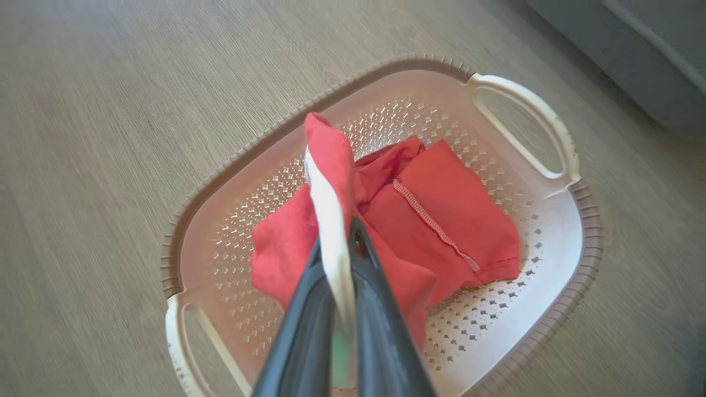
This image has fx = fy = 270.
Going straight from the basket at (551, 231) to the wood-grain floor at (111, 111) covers 22.5 in.
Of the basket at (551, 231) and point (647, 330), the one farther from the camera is point (647, 330).
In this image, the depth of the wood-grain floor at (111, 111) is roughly 15.5 in.
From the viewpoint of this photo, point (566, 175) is 7.7 in away.
